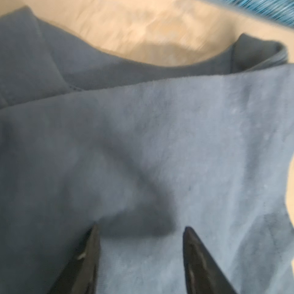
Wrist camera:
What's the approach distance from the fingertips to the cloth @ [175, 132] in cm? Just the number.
3.2

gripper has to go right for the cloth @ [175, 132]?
yes

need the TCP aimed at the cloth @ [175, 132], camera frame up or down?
up

